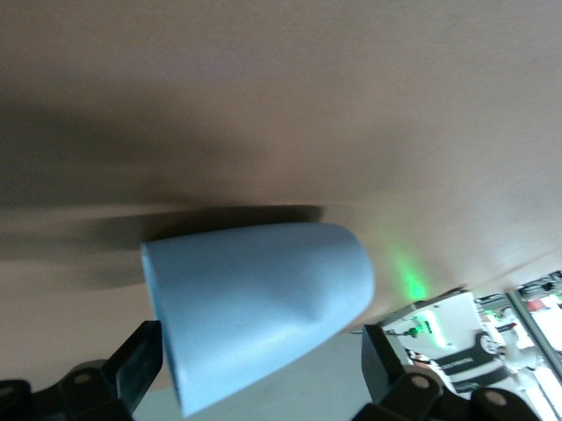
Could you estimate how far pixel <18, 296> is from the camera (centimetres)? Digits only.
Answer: 16.8
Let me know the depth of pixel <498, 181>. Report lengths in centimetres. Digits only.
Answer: 24.4
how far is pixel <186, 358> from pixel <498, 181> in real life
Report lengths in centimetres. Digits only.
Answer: 23.8
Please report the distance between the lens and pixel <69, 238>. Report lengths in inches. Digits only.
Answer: 5.5
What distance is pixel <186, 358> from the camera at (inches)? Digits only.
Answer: 4.8
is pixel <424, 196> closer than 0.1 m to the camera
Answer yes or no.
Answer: no
